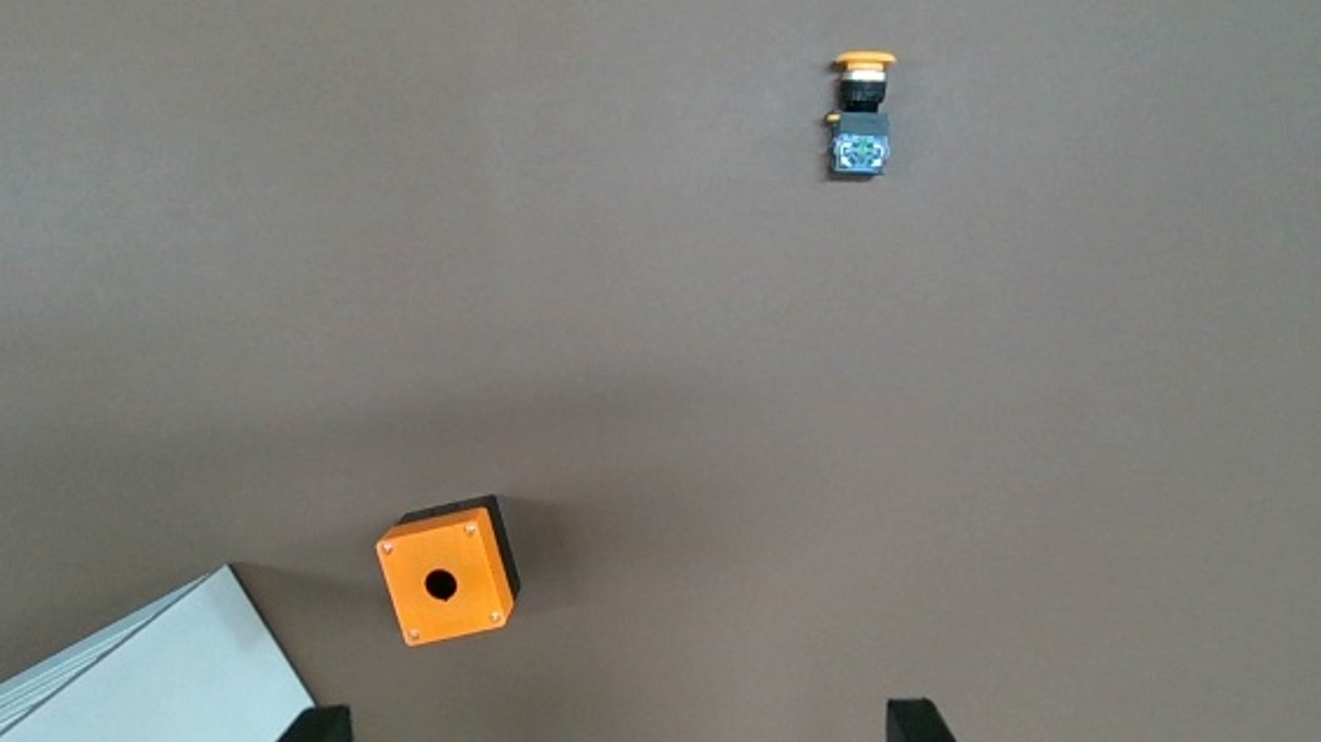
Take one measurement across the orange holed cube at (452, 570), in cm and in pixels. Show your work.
Actual span ≈ 8.5 cm
Endpoints: (388, 587), (511, 556)
Span in pixels = √((511 − 388)² + (587 − 556)²) = 127 px
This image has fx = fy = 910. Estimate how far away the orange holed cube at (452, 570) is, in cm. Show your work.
Depth = focal length × actual span / span in pixels = 910 × 8.5 / 127 = 60.9 cm
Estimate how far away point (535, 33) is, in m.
0.609
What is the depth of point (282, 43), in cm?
61.3
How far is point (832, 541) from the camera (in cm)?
67.0
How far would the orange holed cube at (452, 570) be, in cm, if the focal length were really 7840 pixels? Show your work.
Depth = focal length × actual span / span in pixels = 7840 × 8.5 / 127 = 524.7 cm
